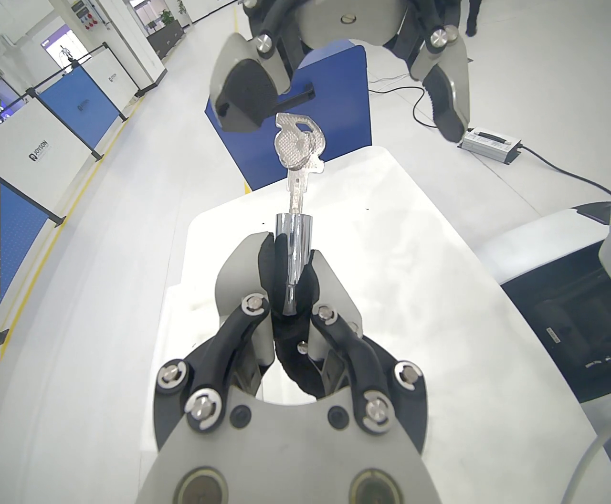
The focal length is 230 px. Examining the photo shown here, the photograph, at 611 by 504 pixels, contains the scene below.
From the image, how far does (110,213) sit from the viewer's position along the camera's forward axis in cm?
227.9

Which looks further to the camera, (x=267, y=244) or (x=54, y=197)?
(x=54, y=197)

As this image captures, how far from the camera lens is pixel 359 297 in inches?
15.84

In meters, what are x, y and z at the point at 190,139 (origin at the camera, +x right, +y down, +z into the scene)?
(-1.182, -1.351, 2.582)

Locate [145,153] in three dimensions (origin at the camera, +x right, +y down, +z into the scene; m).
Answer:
(-1.872, -1.304, 2.827)

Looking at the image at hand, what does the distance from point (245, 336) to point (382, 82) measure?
8.539 ft

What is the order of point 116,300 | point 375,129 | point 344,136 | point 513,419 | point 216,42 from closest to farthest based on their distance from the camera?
point 513,419
point 344,136
point 116,300
point 375,129
point 216,42

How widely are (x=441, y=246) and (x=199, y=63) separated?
6.256 meters

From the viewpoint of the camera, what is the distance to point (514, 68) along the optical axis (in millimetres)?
1532

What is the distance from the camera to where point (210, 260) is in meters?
0.577

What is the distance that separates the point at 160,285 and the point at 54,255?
1.833 metres

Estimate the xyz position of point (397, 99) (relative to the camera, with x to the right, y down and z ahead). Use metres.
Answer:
(0.839, -1.246, 1.761)

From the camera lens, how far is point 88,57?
3.669m

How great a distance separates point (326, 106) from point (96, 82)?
540.7 cm

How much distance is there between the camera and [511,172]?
3.652ft

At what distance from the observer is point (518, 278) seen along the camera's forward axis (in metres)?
0.552

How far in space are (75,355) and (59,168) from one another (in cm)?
281.3

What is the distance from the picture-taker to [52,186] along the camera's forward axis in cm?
264.4

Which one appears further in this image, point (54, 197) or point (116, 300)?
point (54, 197)

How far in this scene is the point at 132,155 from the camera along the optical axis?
295.9 centimetres

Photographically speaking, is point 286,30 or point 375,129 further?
point 375,129

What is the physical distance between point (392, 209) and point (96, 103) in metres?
5.331

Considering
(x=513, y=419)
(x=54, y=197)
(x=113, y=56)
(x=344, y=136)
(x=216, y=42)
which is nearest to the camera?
(x=513, y=419)
